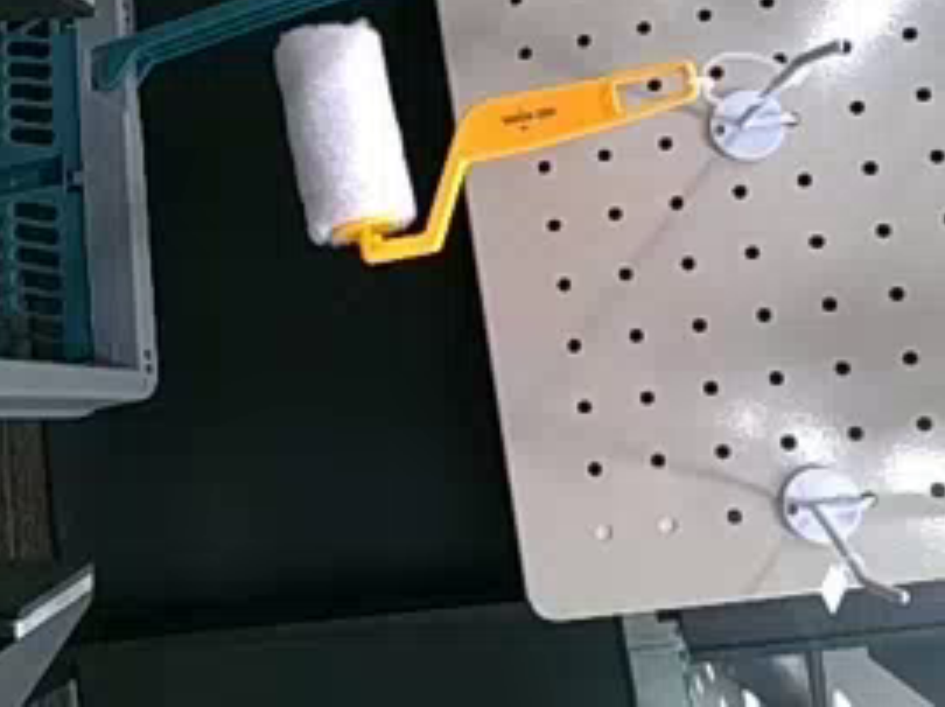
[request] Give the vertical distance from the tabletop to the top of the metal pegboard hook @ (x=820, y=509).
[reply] 8.8 cm
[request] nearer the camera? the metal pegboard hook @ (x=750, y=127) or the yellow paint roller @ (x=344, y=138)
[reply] the yellow paint roller
